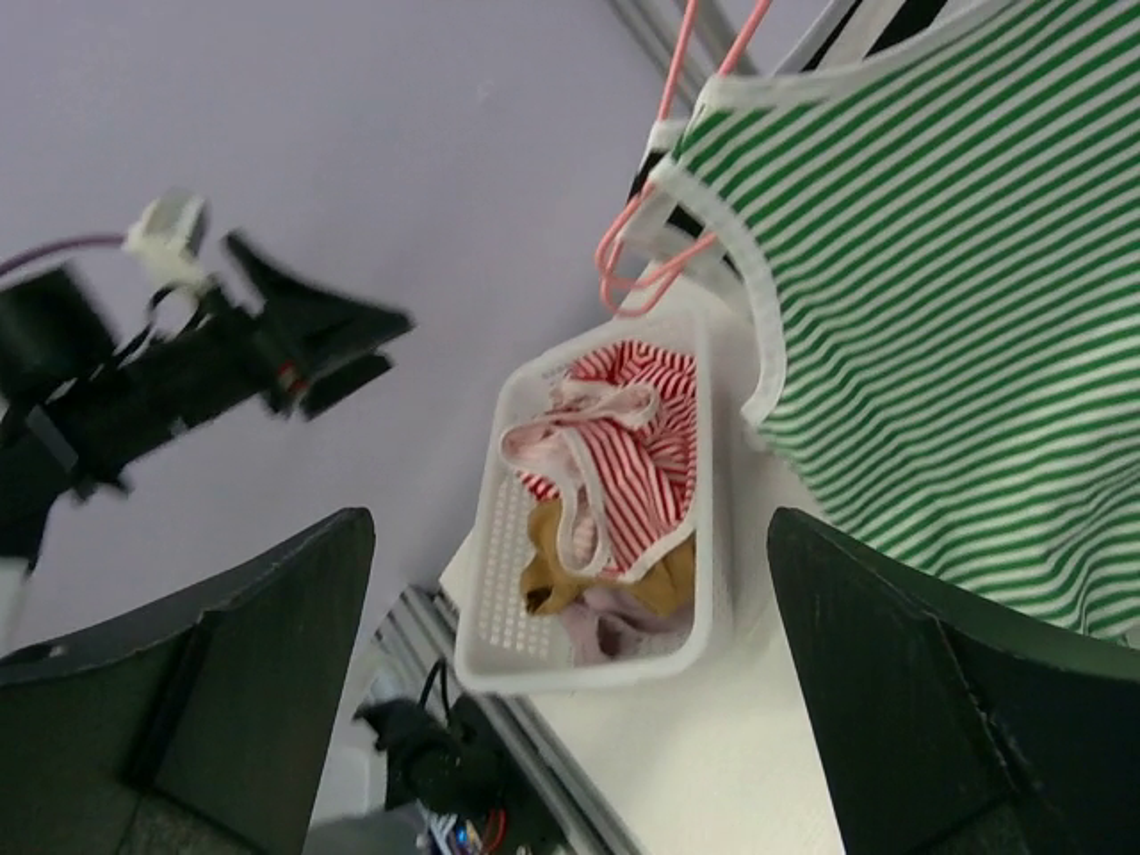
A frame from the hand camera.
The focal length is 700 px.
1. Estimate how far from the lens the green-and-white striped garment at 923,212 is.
The depth is 30.2 cm.
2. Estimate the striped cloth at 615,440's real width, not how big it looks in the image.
It measures about 16.4 cm.
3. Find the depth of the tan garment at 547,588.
Approximately 66.3 cm.
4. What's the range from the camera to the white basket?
65.3 cm.
